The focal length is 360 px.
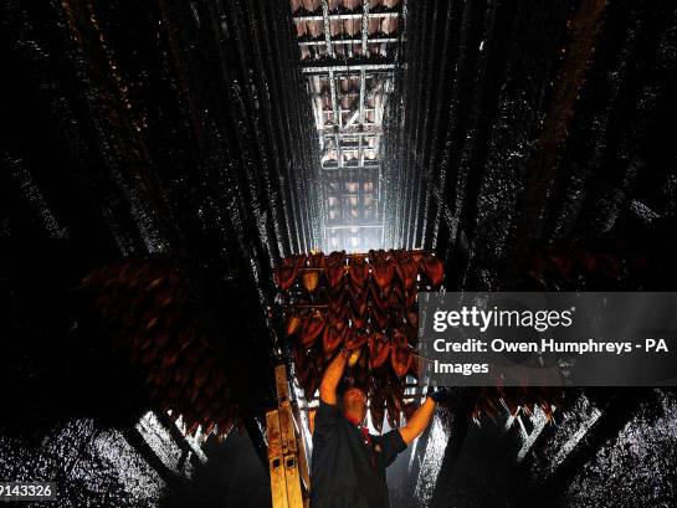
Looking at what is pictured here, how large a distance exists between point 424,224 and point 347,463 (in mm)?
4607

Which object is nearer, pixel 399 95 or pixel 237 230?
pixel 237 230

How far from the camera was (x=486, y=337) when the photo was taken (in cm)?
305

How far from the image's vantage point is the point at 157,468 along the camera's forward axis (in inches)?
182

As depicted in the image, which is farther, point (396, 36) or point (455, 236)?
point (396, 36)

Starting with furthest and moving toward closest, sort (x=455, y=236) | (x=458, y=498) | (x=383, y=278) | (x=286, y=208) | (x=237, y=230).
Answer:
(x=286, y=208)
(x=458, y=498)
(x=455, y=236)
(x=383, y=278)
(x=237, y=230)

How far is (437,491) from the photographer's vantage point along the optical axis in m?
5.23

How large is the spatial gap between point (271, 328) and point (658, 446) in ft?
11.3

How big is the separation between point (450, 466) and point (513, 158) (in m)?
3.95

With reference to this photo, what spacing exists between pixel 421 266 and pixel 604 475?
2.60 metres

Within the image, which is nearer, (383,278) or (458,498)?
(383,278)

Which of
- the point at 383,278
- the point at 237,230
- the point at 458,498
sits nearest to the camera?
the point at 237,230

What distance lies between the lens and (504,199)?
225cm

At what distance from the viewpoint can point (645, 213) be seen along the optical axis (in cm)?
259

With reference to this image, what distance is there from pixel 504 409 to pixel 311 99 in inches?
352

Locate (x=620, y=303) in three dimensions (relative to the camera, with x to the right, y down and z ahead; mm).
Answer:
(2274, 401, 2789)

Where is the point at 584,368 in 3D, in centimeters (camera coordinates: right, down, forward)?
(227, 106, 321)

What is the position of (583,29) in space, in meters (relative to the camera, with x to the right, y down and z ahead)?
(1.20, -1.11, 1.71)

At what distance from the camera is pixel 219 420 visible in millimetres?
3502

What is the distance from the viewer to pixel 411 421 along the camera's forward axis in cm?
393

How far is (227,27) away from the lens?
4583 millimetres

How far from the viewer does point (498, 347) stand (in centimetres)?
302

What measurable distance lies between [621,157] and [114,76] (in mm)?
3497
